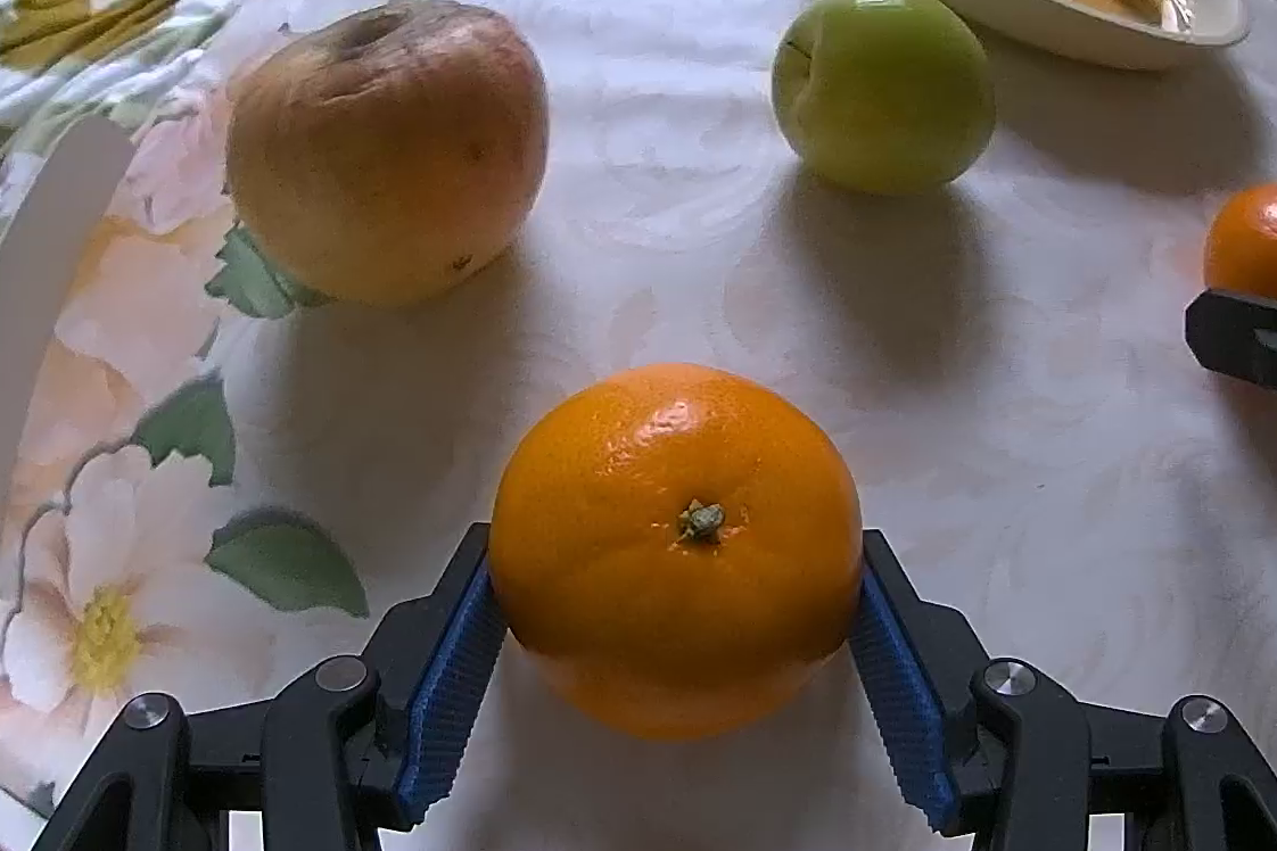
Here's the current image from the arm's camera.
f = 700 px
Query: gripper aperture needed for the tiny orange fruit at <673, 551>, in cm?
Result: 5
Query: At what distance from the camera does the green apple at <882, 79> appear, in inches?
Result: 5
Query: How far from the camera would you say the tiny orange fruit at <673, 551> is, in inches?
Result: 3
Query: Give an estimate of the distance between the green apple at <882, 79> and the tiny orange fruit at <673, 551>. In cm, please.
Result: 11
